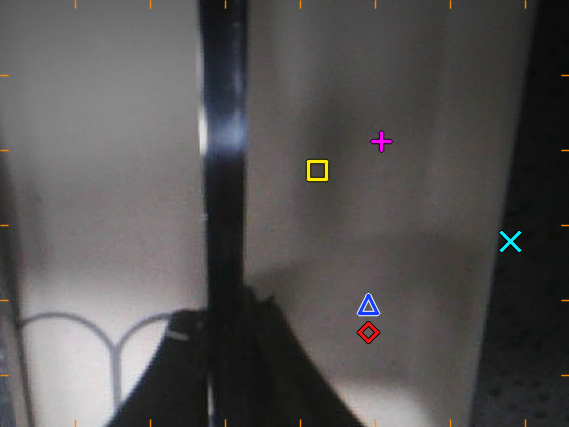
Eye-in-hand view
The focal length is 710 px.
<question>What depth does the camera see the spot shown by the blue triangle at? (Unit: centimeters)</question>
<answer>13.2</answer>
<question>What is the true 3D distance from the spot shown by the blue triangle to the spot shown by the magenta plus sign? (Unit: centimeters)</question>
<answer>3.1</answer>
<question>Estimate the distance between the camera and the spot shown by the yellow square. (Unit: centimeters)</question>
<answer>12.1</answer>
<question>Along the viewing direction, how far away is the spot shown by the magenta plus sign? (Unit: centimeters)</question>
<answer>12.0</answer>
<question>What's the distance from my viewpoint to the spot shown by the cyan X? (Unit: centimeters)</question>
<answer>12.9</answer>
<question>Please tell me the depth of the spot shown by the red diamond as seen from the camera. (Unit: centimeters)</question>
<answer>13.4</answer>
